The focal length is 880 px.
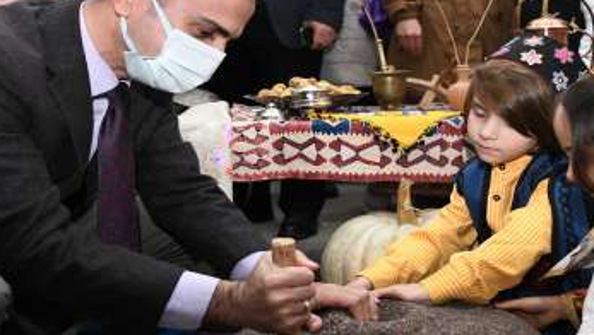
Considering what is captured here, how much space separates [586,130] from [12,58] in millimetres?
1321

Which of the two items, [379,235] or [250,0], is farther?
[379,235]

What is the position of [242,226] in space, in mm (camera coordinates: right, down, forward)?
(-157, 172, 2577)

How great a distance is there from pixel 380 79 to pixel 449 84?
1.03 ft

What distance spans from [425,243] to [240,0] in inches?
37.9

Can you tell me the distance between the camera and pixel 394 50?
4.89 meters

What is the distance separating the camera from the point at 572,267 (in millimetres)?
2239

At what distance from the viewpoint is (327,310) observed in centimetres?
225

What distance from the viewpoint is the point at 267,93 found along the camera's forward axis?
12.8 feet

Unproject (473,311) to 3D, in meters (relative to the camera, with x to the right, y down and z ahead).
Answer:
(0.45, 0.37, 2.20)

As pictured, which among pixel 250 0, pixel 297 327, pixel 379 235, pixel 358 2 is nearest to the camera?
pixel 297 327

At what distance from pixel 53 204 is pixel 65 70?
0.35 m

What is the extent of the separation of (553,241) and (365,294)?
2.06ft

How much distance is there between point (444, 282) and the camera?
240 centimetres

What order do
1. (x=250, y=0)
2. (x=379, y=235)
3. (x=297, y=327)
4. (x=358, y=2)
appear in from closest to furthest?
(x=297, y=327)
(x=250, y=0)
(x=379, y=235)
(x=358, y=2)

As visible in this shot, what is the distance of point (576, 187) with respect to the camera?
249cm

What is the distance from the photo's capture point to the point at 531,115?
2.52 meters

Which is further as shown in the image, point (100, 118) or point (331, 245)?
point (331, 245)

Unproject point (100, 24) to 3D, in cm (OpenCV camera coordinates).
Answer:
(-50, -36, 229)

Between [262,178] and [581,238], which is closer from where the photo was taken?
[581,238]

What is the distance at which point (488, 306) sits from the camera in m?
2.30

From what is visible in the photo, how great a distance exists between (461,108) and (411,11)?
4.17ft

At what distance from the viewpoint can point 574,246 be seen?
2464 millimetres
